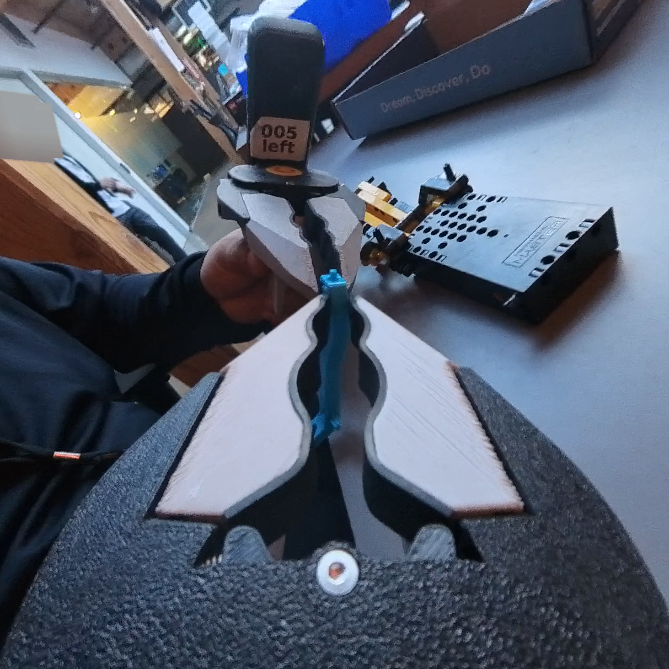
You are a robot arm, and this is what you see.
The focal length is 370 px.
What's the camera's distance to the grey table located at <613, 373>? It's roughly 0.141 m from the lens.
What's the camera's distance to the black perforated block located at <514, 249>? It's roughly 0.181 m from the lens.
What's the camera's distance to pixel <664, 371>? It's roughly 0.132 m from the lens.
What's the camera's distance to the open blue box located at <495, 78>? It's roughly 0.351 m from the lens.
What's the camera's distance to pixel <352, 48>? It's roughly 0.683 m from the lens.
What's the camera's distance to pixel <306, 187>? It's roughly 0.240 m from the lens.
